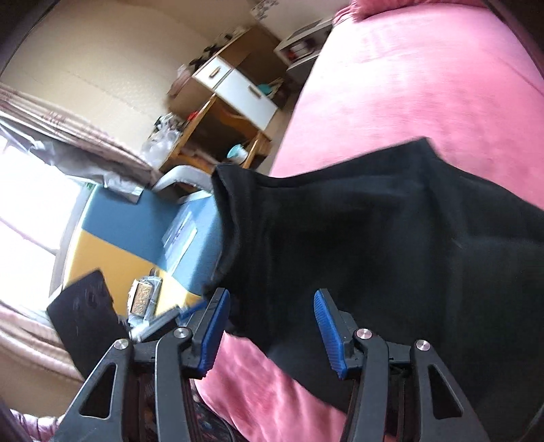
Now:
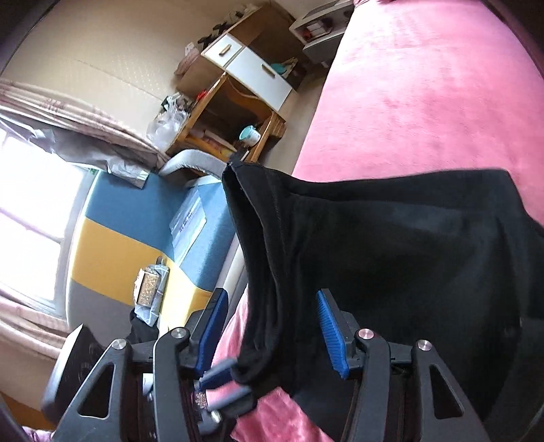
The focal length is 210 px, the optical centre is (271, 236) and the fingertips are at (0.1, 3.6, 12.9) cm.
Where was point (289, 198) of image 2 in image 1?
[261, 189]
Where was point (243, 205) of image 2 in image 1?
[225, 198]
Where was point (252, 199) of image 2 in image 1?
[231, 191]
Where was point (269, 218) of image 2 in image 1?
[242, 207]
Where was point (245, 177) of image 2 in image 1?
[226, 173]
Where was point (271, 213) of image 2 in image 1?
[244, 202]
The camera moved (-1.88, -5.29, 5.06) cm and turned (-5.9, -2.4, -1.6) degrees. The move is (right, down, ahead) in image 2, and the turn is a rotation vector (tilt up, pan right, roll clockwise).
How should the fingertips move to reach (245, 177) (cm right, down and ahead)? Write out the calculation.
Same point in image 1: (226, 173)
Lens distortion: too large to triangulate
Depth by eye ≈ 18.3 cm
Right of the camera ≈ -2.3 cm
Down from the camera ≈ -5.3 cm
From the fingertips = (right, down, depth) - fingertips = (-2.3, -5.3, 18.3) - (0.1, 3.6, 12.9) = (-2.4, -8.9, 5.4) cm
Would closing now pinch that exact spot? no
